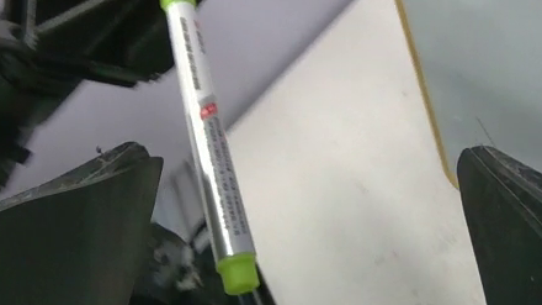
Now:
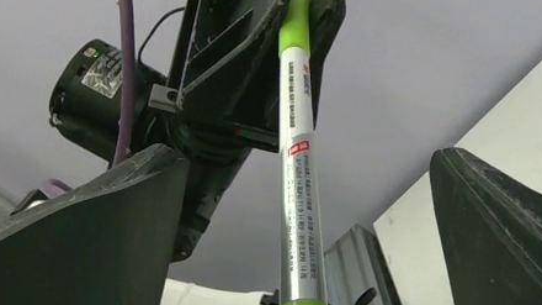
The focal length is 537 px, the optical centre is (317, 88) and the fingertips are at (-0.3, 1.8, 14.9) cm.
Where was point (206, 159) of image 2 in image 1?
[37, 90]
